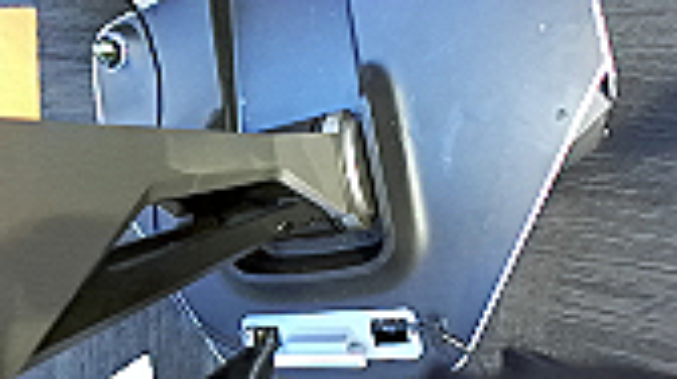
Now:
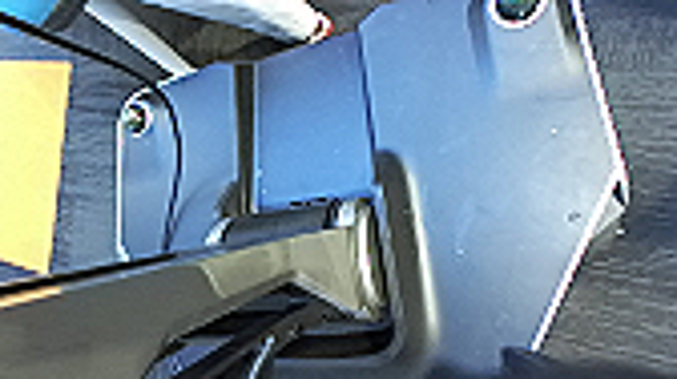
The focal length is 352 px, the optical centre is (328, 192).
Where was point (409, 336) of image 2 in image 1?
[399, 241]
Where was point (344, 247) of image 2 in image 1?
[329, 152]
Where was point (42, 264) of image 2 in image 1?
hidden
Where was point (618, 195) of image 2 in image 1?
[606, 90]
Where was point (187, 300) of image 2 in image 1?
[166, 166]
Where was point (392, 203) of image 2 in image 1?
[380, 115]
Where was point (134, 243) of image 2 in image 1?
hidden
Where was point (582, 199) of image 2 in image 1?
[569, 96]
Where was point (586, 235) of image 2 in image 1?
[570, 135]
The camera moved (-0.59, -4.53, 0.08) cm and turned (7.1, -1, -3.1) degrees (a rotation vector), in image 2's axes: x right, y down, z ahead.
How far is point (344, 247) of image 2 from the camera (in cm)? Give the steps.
Match in image 1: (329, 152)
Lens distortion: small
With the camera's turn undone = (329, 152) rotated by (-7.1, 1, 3.1) degrees = (336, 196)
Shift in y = 196 - 247 = -51 px
Pixels from centre = 196 - 192 = 4 px
Depth = (focal length · move down - pixels from centre · move ahead) / shift = (352 · (-4.53) - 4 · 0.08) / (-51) = (-1594.56 - 0.32) / (-51) = -1594.88 / (-51) = 31.3 cm
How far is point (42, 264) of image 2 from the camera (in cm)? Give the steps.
Match in image 1: hidden, so can't triangulate
Depth ≈ 101.3 cm
